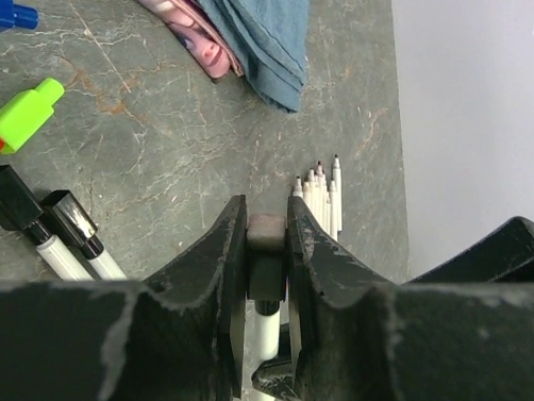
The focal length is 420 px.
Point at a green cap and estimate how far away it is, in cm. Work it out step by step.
Position in the image: (24, 114)
Edge pixels: (13, 98), (38, 128)
Apparent span = √((38 - 13)² + (128 - 98)²) = 39 px
Actual span ≈ 1.4 cm
Distance = focal length · actual span / apparent span = 420 · 1.4 / 39 = 15.1 cm
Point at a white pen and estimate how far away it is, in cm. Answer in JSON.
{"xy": [266, 333], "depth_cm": 15.7}
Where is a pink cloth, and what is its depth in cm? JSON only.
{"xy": [171, 13], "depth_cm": 23.4}
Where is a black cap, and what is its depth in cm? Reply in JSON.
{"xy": [267, 232], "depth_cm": 11.5}
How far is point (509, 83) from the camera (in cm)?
69.5
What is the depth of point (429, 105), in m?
0.76
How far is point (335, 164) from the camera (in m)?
0.45
